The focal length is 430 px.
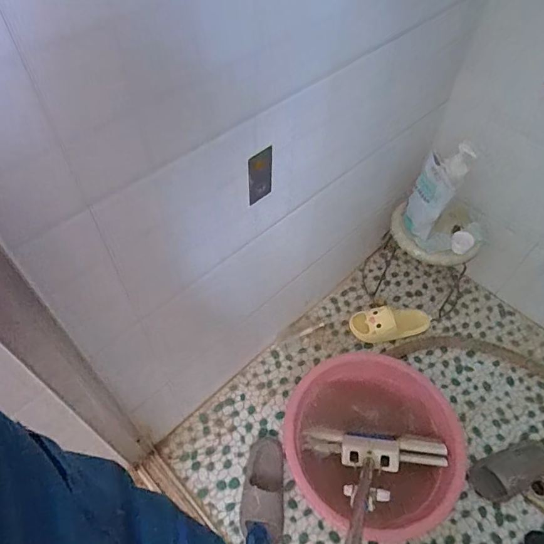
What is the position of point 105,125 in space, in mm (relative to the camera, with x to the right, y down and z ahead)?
(-195, -172, 501)

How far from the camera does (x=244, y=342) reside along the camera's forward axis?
1119mm

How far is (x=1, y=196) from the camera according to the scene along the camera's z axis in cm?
46.9

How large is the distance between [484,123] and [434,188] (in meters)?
0.25

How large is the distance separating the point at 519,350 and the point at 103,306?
132.5 cm

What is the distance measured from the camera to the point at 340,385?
120.2cm

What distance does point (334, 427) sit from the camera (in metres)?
1.16

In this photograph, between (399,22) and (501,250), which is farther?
(501,250)

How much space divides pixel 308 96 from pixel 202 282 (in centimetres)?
39.9

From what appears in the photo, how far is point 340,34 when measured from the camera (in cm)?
73.0

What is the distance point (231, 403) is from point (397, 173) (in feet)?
2.81

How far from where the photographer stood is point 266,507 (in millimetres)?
1081

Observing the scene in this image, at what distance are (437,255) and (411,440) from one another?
0.53 m

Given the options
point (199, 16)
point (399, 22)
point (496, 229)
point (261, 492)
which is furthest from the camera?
point (496, 229)

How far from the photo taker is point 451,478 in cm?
104.2

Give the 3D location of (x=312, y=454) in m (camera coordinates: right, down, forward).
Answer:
(0.105, 0.476, 1.117)

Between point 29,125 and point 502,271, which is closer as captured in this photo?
point 29,125

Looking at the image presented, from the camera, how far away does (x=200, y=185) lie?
673mm

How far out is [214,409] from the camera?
49.69 inches

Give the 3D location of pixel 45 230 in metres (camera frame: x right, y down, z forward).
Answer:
(-0.281, -0.051, 0.531)

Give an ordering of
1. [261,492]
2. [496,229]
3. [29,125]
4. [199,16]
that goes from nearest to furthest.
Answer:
[29,125] < [199,16] < [261,492] < [496,229]

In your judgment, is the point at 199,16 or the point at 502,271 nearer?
the point at 199,16

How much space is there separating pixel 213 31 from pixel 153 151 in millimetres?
169
